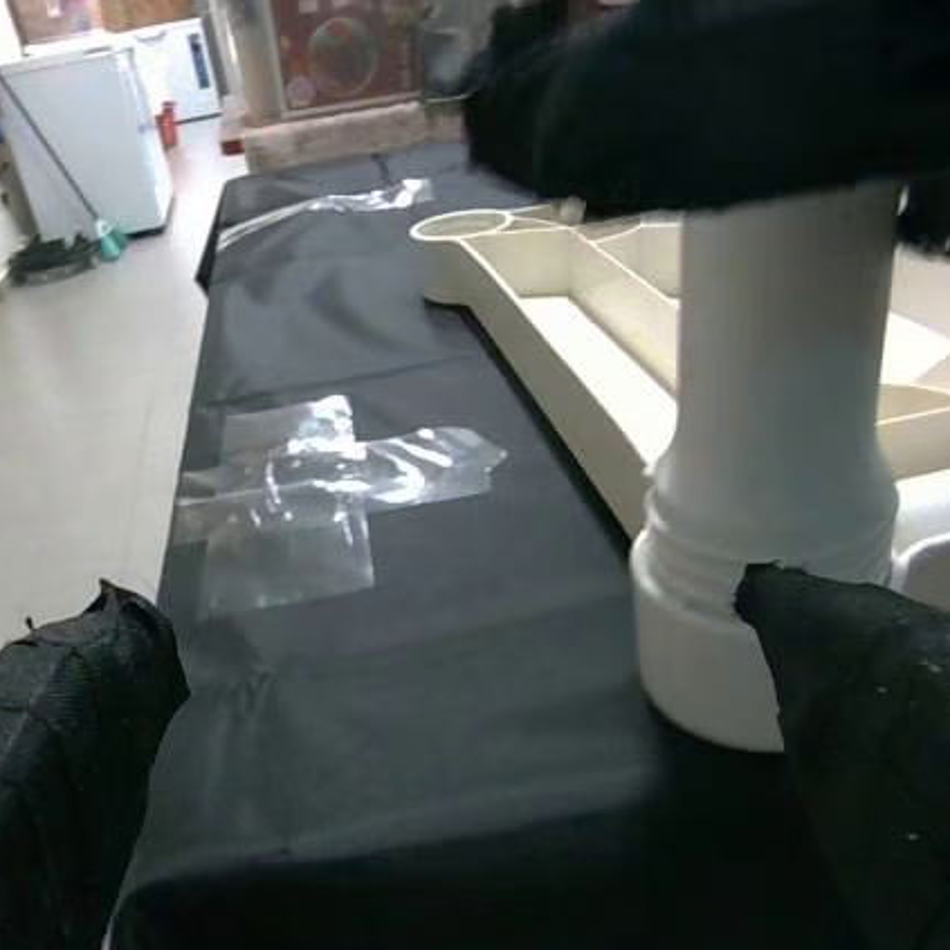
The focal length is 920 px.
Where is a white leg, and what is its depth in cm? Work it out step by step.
Position in the image: (771, 472)
Edges: (670, 450), (887, 475)
Size in the image = sqrt((887 - 670)^2 + (475 - 450)^2) = 218 px
Physical size ≈ 4.2 cm
Depth = focal length * physical size / size in the image = 920 * 4.2 / 218 = 17.7 cm
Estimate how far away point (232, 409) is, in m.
0.438
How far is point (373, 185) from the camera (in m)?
0.798
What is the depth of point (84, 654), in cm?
8.3
